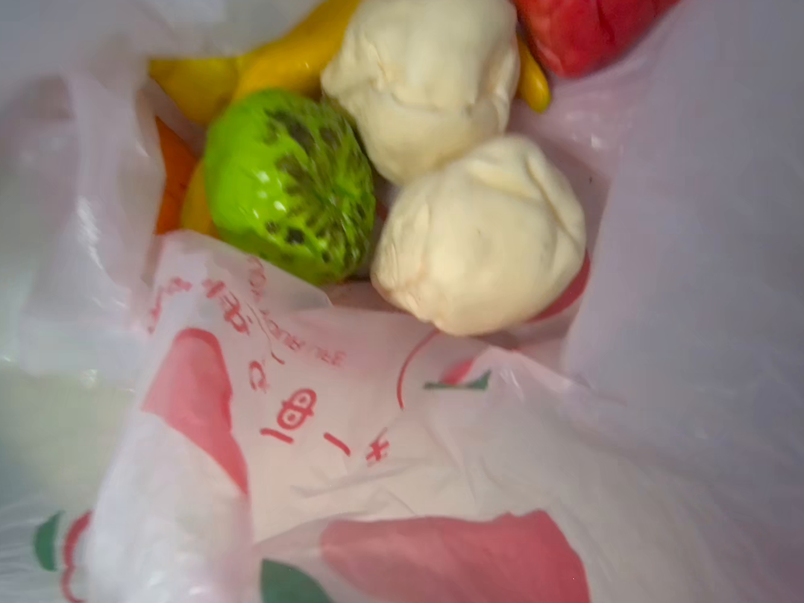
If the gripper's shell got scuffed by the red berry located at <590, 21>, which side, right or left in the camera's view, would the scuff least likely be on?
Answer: left
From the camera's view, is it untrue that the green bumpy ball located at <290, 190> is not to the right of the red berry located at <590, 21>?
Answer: no
